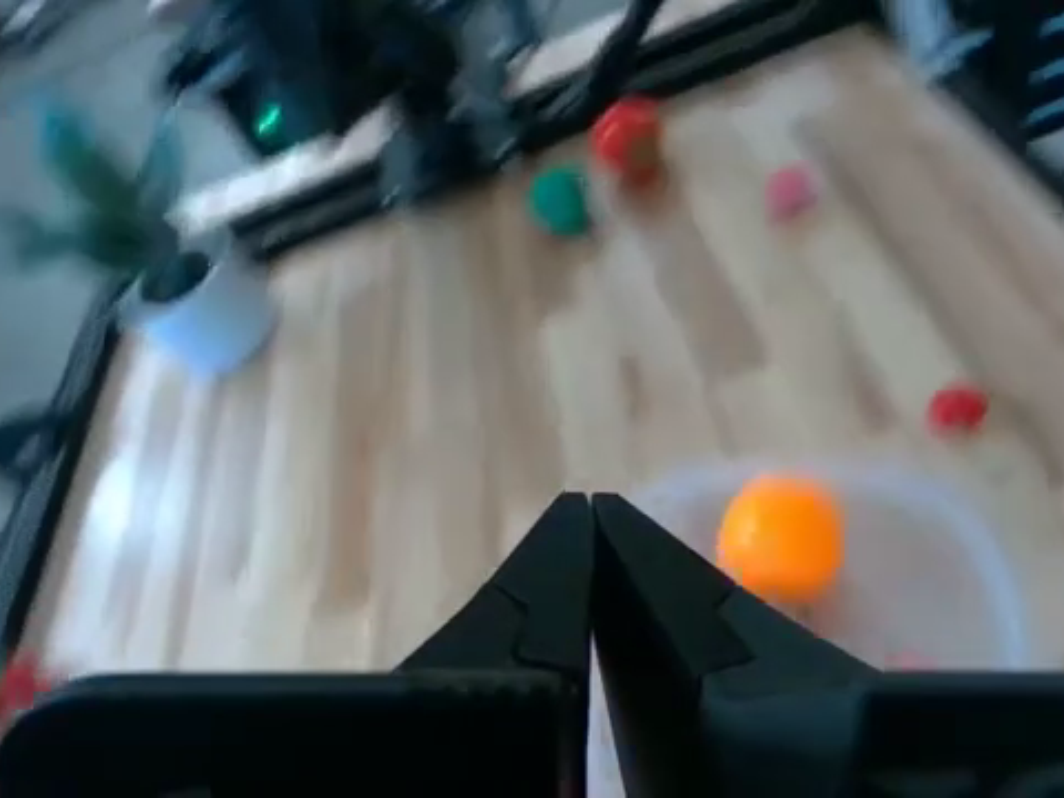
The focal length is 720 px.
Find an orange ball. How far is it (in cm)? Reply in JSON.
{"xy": [779, 539], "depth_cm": 31.2}
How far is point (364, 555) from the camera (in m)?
0.44
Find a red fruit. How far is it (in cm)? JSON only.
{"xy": [960, 402], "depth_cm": 36.1}
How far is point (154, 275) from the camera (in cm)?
52.9
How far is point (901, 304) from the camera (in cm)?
41.4
